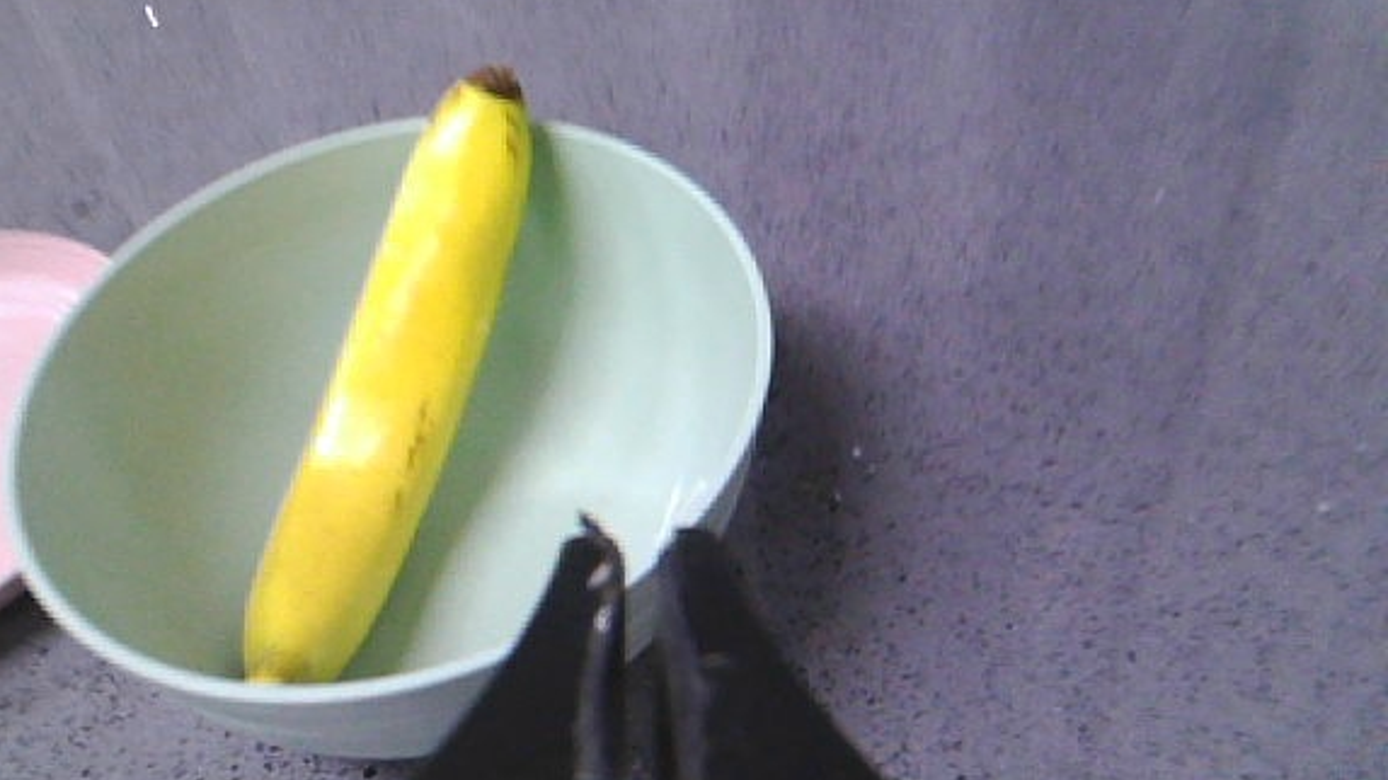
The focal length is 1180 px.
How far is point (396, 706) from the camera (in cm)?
24.2
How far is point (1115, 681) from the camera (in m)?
0.319
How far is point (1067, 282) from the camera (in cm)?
43.1
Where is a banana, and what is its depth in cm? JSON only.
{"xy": [415, 337], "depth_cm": 34.6}
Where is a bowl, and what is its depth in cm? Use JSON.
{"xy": [168, 405], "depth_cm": 35.5}
